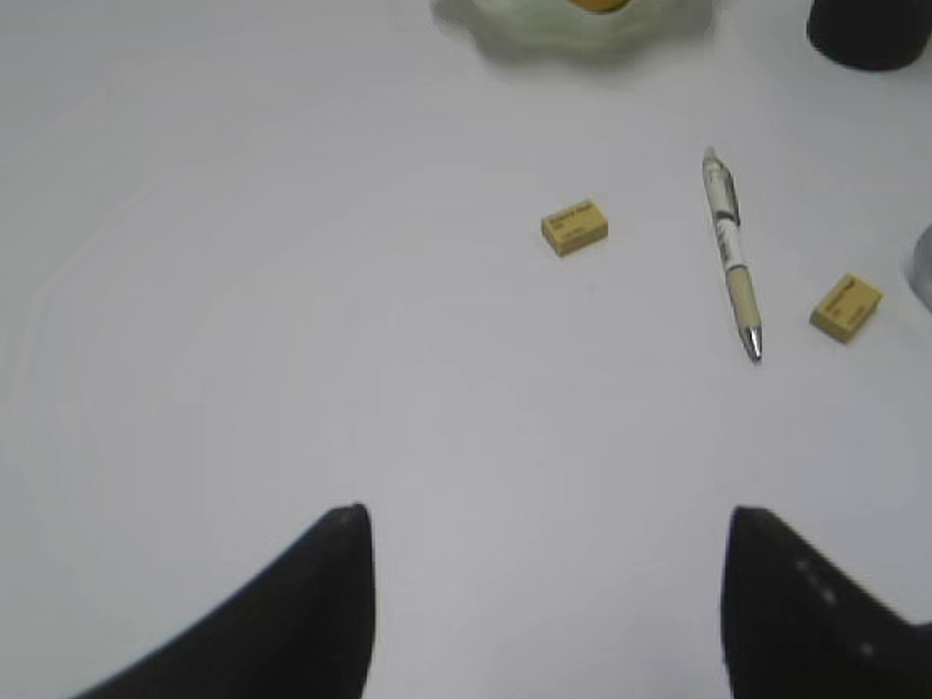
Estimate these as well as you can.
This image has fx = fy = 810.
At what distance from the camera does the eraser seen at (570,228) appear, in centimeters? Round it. 44 cm
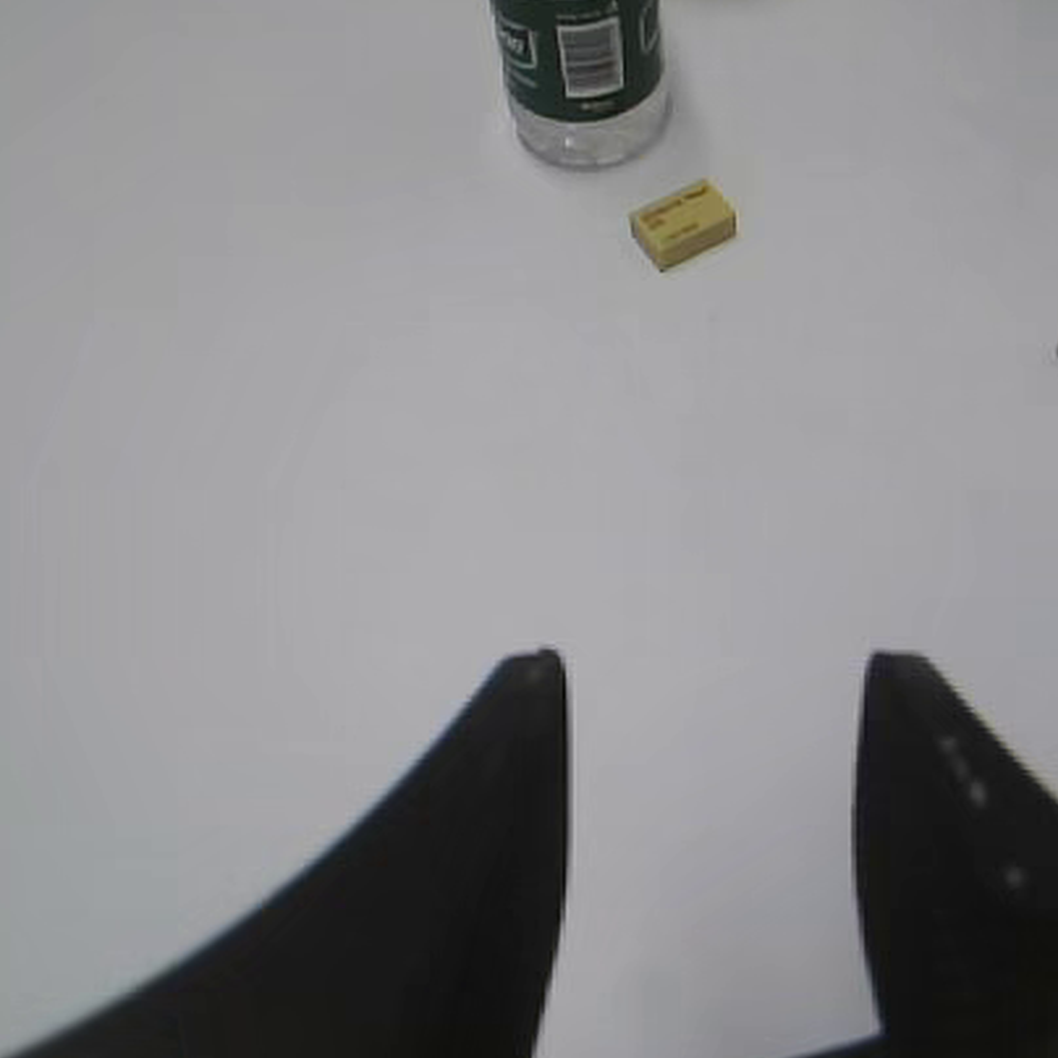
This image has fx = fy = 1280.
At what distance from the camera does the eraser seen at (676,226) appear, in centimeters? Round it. 44 cm
